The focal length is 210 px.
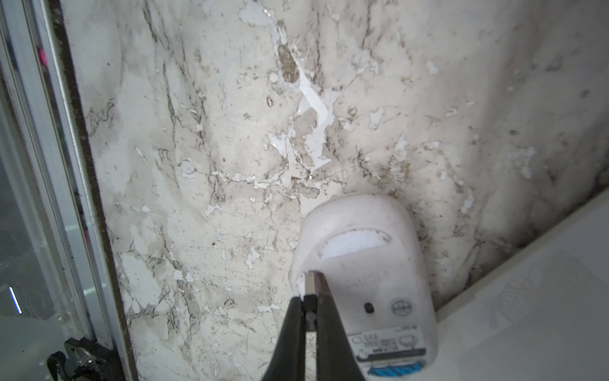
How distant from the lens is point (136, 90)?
139mm

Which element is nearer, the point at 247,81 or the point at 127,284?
the point at 247,81

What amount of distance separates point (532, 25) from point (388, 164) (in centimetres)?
7.3

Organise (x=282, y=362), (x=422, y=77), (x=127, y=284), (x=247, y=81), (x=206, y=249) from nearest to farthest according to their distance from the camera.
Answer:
(x=282, y=362)
(x=422, y=77)
(x=247, y=81)
(x=206, y=249)
(x=127, y=284)

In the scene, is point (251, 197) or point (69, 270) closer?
point (251, 197)

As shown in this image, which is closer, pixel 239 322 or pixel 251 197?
pixel 251 197

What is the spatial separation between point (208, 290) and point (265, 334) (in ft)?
0.19

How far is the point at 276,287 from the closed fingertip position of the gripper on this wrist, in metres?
0.07

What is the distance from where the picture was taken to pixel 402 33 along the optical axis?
0.312ft

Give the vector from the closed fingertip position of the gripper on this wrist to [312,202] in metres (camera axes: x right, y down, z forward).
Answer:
(0.003, -0.043, 0.036)

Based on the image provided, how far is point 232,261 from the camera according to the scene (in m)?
0.16

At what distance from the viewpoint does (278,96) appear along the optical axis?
117 millimetres

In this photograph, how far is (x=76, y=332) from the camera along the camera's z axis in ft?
0.83

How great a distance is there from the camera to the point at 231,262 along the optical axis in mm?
164

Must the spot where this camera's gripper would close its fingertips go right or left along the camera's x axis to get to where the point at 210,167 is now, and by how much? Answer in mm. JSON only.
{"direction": "left", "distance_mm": 65}

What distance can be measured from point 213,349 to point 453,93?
0.26 m

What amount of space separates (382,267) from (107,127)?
8.00 inches

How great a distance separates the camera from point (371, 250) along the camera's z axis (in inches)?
3.73

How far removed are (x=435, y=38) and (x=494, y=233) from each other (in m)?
0.09

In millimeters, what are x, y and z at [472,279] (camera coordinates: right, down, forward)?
(94, 48, 121)

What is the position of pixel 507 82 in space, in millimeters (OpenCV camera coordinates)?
(87, -43, 91)

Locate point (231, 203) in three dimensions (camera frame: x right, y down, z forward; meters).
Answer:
(-0.052, 0.009, 0.147)

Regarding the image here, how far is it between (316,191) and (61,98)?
19.3 centimetres

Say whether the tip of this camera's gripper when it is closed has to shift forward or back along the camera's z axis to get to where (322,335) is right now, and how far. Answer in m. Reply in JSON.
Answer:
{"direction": "back", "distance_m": 0.023}

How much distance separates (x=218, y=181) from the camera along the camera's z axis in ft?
0.47

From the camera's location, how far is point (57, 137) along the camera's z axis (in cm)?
16.6

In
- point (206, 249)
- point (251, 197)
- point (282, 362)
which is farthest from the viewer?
point (206, 249)
